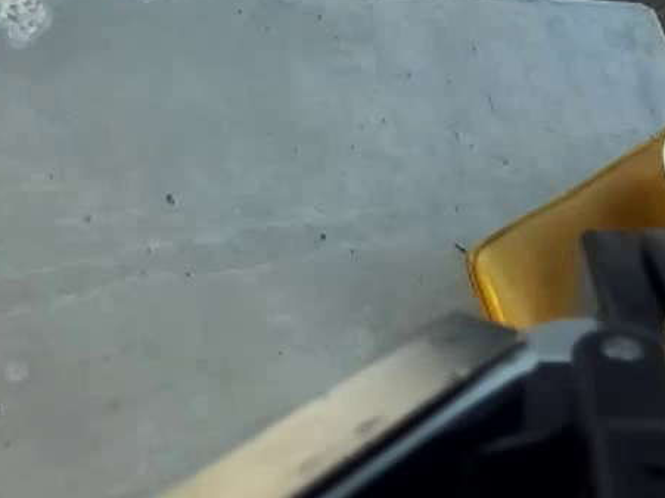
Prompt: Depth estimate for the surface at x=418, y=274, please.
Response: 97 centimeters.

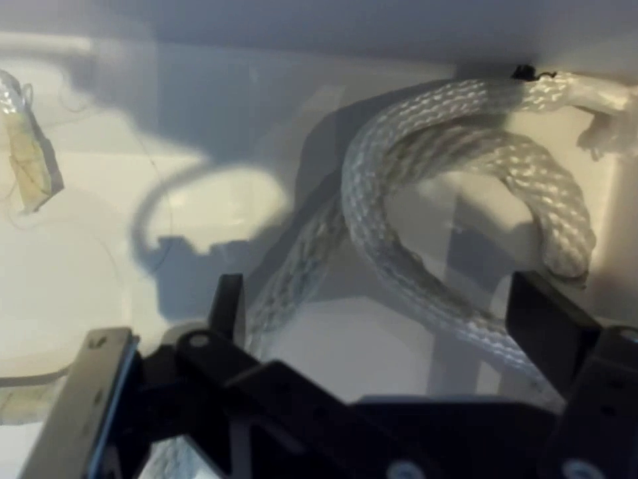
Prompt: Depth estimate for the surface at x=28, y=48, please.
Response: 17 centimeters.

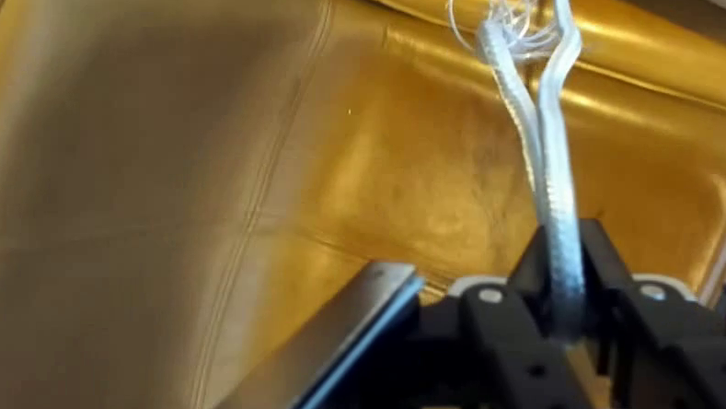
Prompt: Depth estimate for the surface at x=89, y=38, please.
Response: 37 centimeters.

